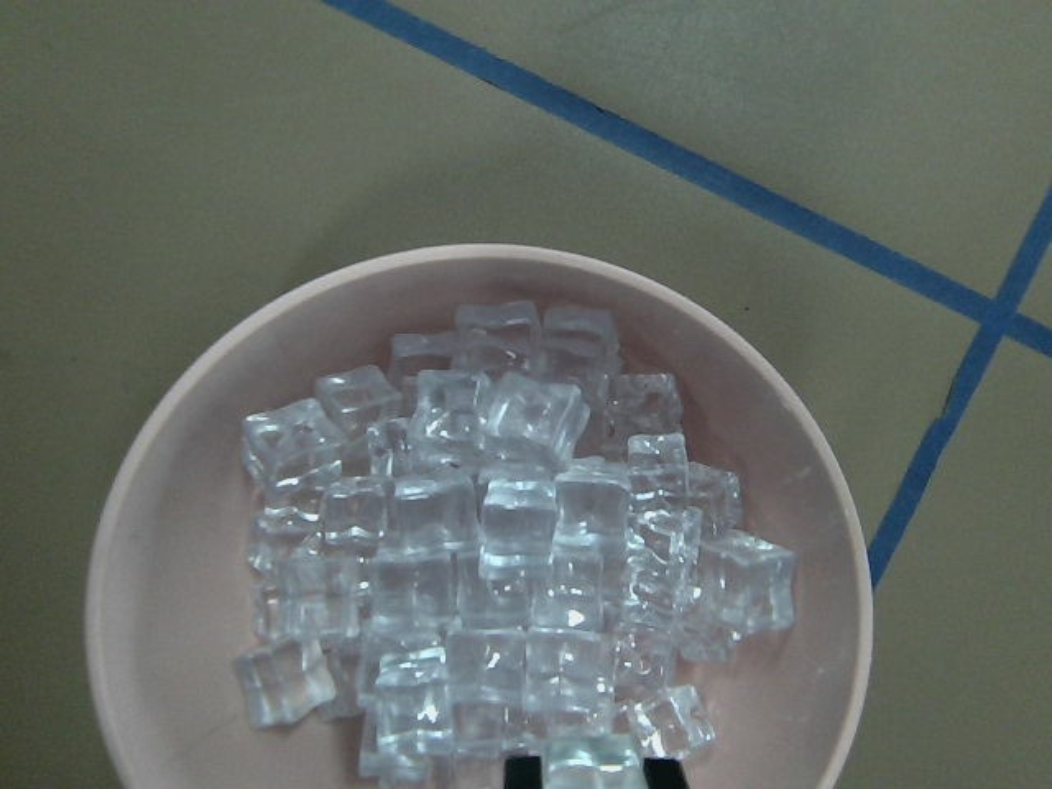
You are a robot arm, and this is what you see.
<question>If this photo were flipped top-to-bottom, on which side of centre would the ice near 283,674 be: right or left?</question>
<answer>left</answer>
<question>Compared with the spot now at the image centre, does the pink bowl near 170,620 slip out of the picture earlier or later when the camera turns right?</question>
<answer>earlier</answer>
<question>Compared with the spot now at the image centre, does the ice slip out of the picture earlier or later when the camera turns right?</question>
<answer>earlier</answer>
